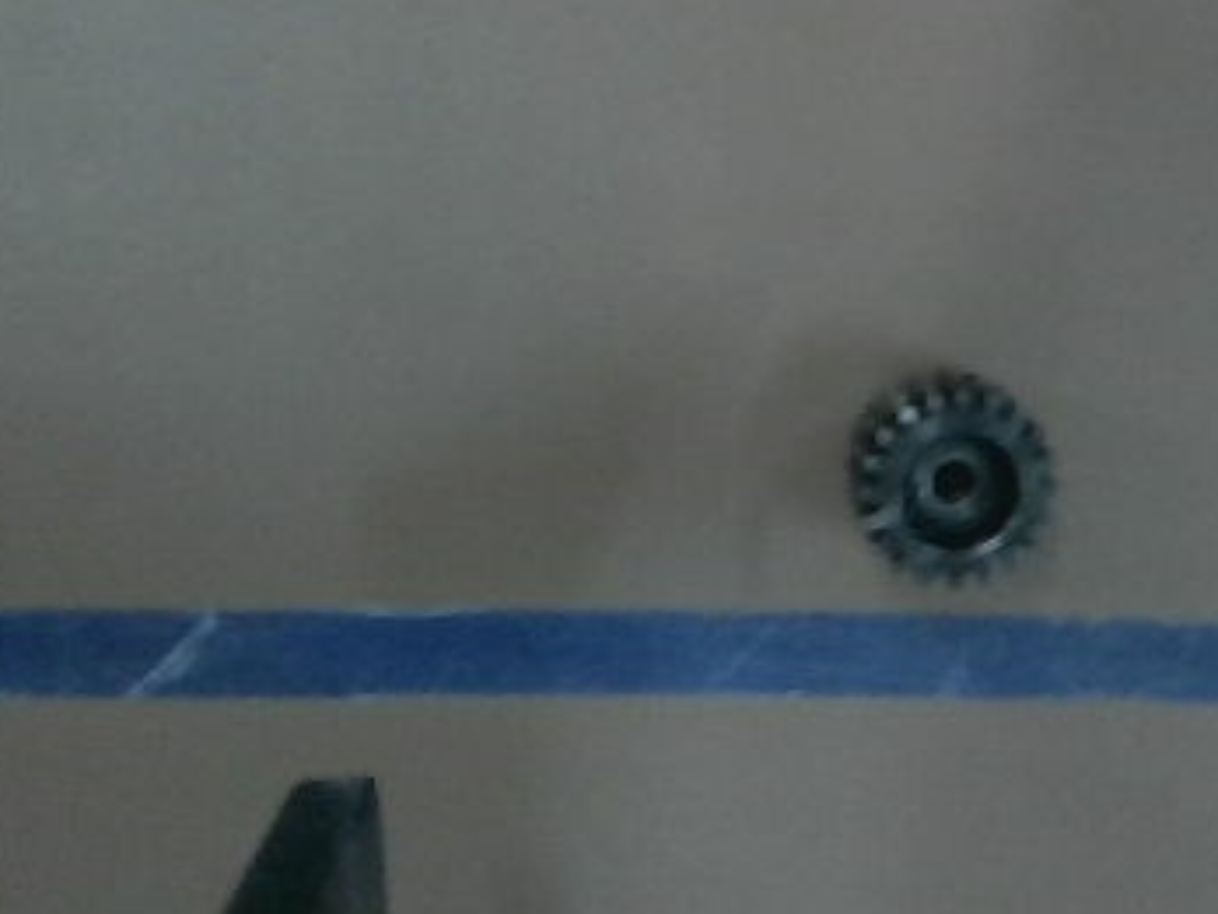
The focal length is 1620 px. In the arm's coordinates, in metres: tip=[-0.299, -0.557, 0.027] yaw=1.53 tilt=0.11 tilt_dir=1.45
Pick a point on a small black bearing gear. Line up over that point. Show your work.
Small black bearing gear: pixel (953, 481)
Going straight down, the gripper lands at: (825, 697)
Error right in the image ≈ 0.015 m
Error up in the image ≈ 0.026 m
Image right, in the arm's axes = (cos(yaw), sin(yaw)) = (cos(1.53), sin(1.53)) = (0.041, 0.999)
Image up, in the arm's axes = (-sin(yaw), cos(yaw)) = (-0.999, 0.041)
Move = error right × image right + error up × image up = 0.015 × (0.041, 0.999) + 0.026 × (-0.999, 0.041) = (-0.025, 0.016) m
New position = tip + move = (-0.299, -0.557) + (-0.025, 0.016) = (-0.324, -0.541) m
Distance to move = √((-0.025)² + 0.016²) = 0.030 m
Lined up to begin with (within 0.02 m)? 0.030 ≥ 0.02, so no
